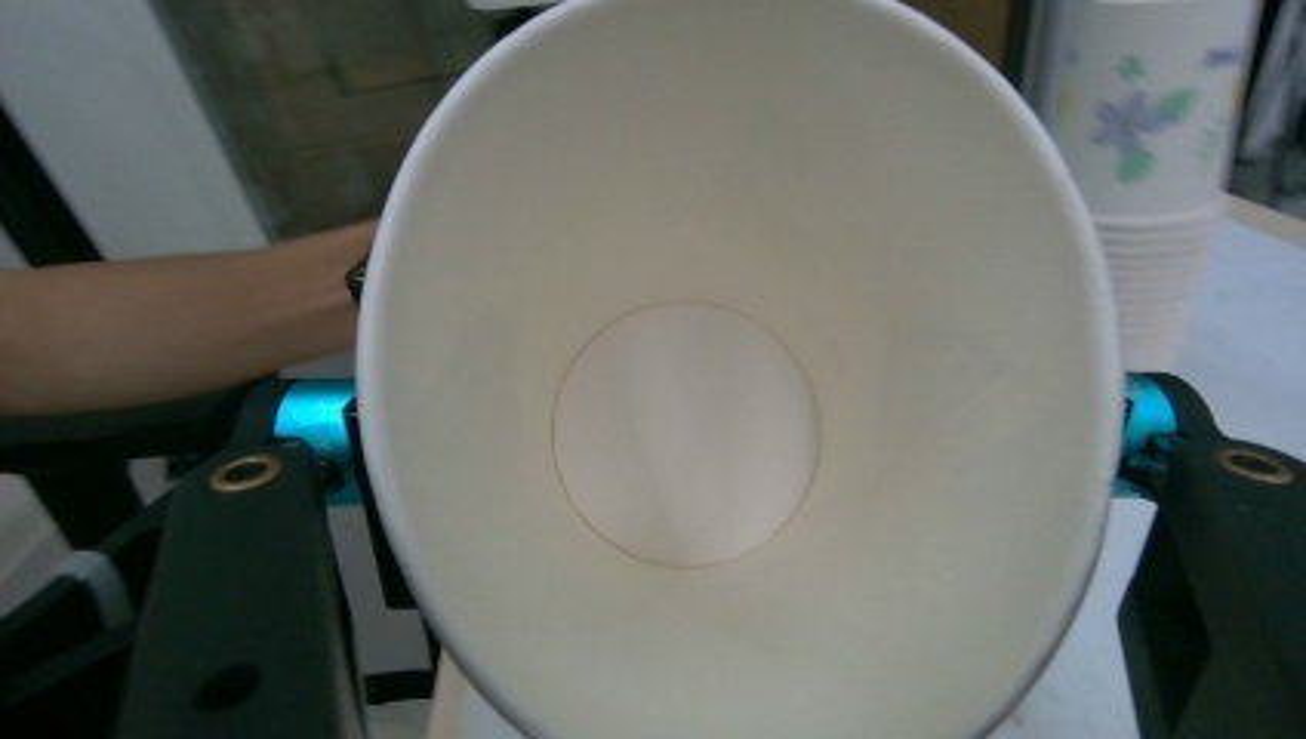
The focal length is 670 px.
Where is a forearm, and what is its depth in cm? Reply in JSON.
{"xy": [170, 331], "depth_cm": 36.6}
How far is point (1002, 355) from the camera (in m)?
0.082
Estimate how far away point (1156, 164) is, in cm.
26.6
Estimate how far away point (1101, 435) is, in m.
0.071
